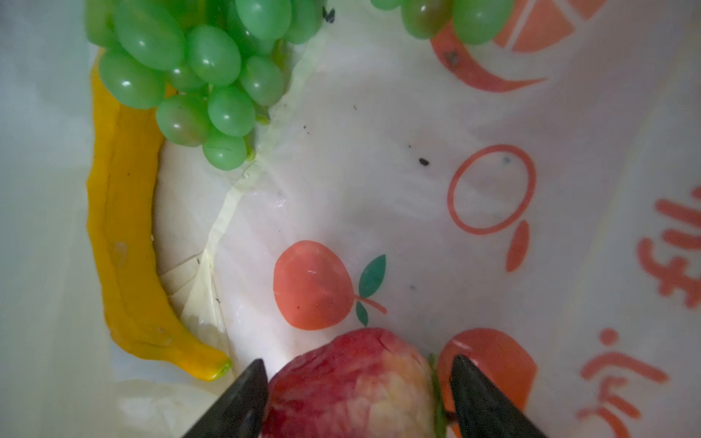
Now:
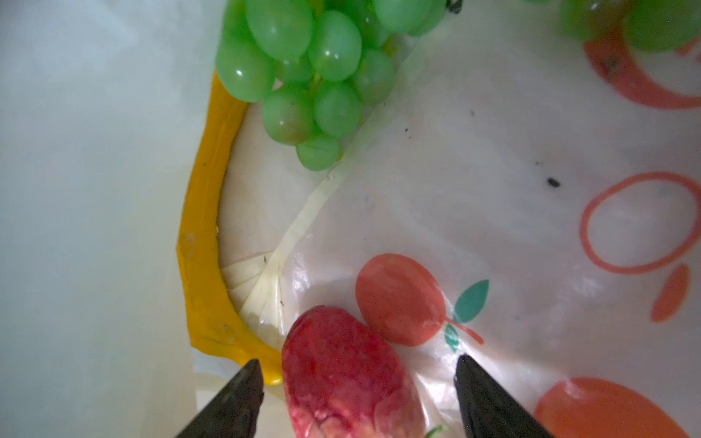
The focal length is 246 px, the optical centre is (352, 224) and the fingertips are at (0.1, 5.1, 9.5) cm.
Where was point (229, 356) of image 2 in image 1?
[167, 358]
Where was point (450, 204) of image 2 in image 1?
[346, 190]
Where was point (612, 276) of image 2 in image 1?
[475, 237]
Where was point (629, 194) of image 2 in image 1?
[479, 166]
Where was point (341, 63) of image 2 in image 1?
[219, 69]
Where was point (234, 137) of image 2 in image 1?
[160, 148]
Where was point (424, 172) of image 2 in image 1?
[322, 163]
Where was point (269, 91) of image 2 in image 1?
[161, 98]
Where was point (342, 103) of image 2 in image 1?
[232, 105]
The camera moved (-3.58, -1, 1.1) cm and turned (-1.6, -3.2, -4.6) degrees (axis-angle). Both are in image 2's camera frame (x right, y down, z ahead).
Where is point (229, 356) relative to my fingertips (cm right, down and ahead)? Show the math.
Same point in image 1: (167, 358)
Lens distortion: small
Without the rotation = (167, 358) rotated by (1.6, 3.2, 4.6) degrees = (181, 330)
Shift in x = 181 − 229 = -48 px
Pixels from centre = 181 − 352 = -171 px
Depth = (focal length × move right − pixels from centre × move ahead) ÷ shift = (246 × (-3.58) − (-171) × 1.1) ÷ (-48) = (-880.68 − (-188.1)) ÷ (-48) = -692.58 ÷ (-48) = 14.4 cm
Right of the camera ≈ -7.2 cm
Down from the camera ≈ 7.2 cm
Offset = (right, down, depth) − fingertips = (-7.2, 7.2, 14.4) − (0.1, 5.1, 9.5) = (-7.3, 2.1, 4.9) cm
Between the fingers? no
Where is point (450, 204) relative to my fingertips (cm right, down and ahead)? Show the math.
Same point in image 1: (346, 190)
Lens distortion: small
Without the rotation = (346, 190) rotated by (1.6, 3.2, 4.6) degrees = (363, 183)
Shift in x = 363 − 450 = -87 px
Pixels from centre = 363 − 352 = 11 px
Depth = (focal length × move right − pixels from centre × move ahead) ÷ shift = (246 × (-3.58) − 11 × 1.1) ÷ (-87) = (-880.68 − 12.1) ÷ (-87) = -892.78 ÷ (-87) = 10.3 cm
Right of the camera = (x − centre x) × depth ÷ focal length = (450 − 352) × 10.3 ÷ 246 = 4.1 cm
Down from the camera = (y − centre y) × depth ÷ focal length = (204 − 224) × 10.3 ÷ 246 = -0.8 cm
Offset = (right, down, depth) − fingertips = (4.1, -0.8, 10.3) − (0.1, 5.1, 9.5) = (4.0, -5.9, 0.8) cm
Between the fingers? no
